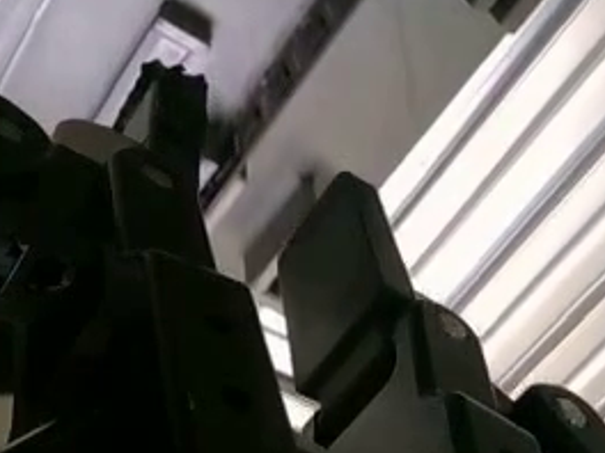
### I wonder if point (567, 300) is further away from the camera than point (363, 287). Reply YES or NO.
YES

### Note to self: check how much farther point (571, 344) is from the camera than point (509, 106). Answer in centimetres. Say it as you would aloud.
five centimetres

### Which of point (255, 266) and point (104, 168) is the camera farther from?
point (255, 266)

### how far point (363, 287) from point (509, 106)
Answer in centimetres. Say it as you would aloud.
eighteen centimetres

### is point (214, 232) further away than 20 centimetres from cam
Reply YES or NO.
YES

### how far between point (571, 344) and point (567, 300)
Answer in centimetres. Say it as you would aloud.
two centimetres

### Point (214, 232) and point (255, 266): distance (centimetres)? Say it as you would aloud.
two centimetres

